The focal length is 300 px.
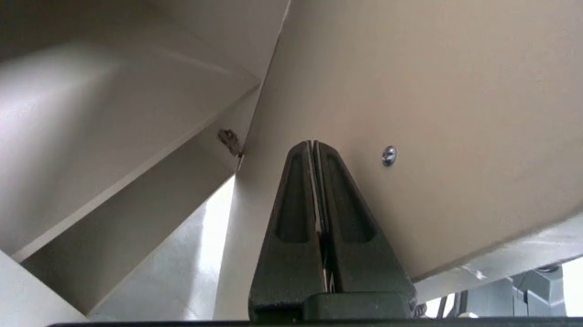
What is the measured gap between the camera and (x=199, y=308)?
67.3cm

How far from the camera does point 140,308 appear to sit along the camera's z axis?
1.986 feet

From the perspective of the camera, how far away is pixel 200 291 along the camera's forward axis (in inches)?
26.04

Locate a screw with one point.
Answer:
[389, 156]

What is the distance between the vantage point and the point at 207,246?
0.640 m

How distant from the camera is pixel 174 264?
0.630 m

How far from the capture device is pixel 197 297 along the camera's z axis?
2.173 ft

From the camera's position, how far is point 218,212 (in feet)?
2.048
